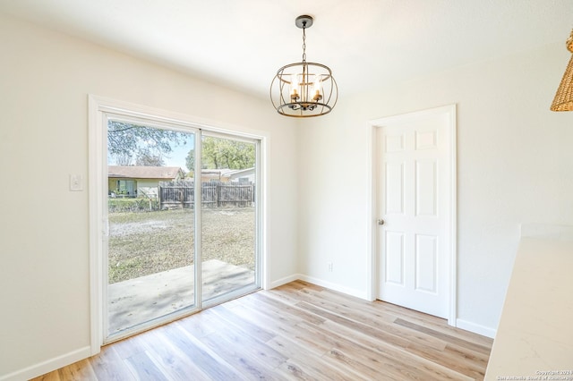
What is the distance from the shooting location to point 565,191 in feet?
7.02

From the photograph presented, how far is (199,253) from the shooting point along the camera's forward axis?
9.91ft

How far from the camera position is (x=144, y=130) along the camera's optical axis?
262cm

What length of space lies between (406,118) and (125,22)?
2742mm

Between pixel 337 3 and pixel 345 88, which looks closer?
pixel 337 3

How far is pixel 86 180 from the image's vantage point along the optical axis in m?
2.18

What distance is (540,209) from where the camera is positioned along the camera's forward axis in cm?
224

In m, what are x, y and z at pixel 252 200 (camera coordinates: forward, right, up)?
(3.60, -0.46, -0.14)

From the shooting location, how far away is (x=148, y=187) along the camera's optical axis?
2.66m

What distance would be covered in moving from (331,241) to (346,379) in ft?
6.24

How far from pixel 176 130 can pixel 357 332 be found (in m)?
2.71

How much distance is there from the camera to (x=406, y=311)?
9.86 feet

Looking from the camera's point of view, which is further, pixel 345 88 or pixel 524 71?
pixel 345 88

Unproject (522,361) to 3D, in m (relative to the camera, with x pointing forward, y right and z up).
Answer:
(0.56, 0.49, -0.36)

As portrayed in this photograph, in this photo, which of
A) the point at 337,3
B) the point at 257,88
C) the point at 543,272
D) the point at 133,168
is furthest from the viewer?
the point at 257,88

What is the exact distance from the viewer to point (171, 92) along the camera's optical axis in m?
2.69

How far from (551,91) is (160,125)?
3463mm

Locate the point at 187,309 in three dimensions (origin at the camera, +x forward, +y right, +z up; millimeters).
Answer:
(2943, -1081, -1296)

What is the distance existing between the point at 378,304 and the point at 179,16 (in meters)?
3.41

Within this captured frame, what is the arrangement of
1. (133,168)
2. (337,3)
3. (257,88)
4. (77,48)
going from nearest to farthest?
1. (337,3)
2. (77,48)
3. (133,168)
4. (257,88)

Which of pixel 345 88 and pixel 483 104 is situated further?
pixel 345 88

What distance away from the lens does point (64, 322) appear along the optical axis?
6.83 ft

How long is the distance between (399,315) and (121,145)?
3.29m
